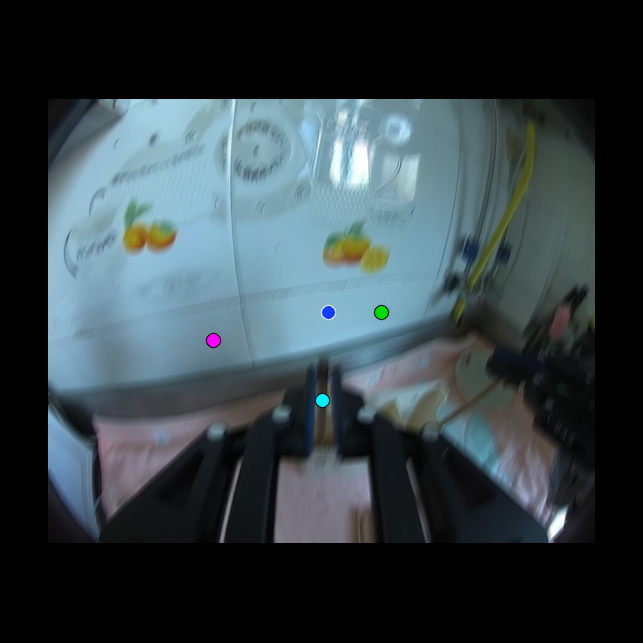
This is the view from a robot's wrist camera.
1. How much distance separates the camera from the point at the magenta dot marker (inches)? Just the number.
9.6
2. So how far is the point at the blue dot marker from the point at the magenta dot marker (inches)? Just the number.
6.3
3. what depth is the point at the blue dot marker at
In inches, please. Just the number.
11.5
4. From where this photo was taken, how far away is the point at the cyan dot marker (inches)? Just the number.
4.7
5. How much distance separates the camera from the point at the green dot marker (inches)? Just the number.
13.2
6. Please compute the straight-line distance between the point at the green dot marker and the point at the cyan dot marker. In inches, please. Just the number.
9.6
